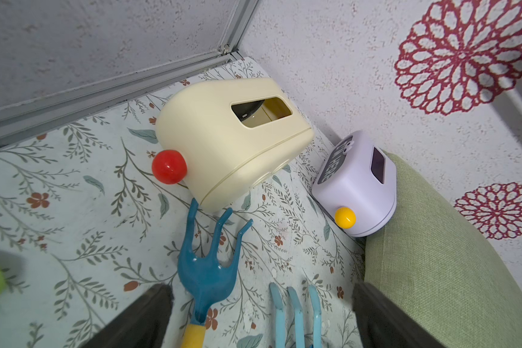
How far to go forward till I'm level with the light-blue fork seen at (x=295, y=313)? 3.2 in.
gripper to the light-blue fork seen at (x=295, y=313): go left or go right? Right.
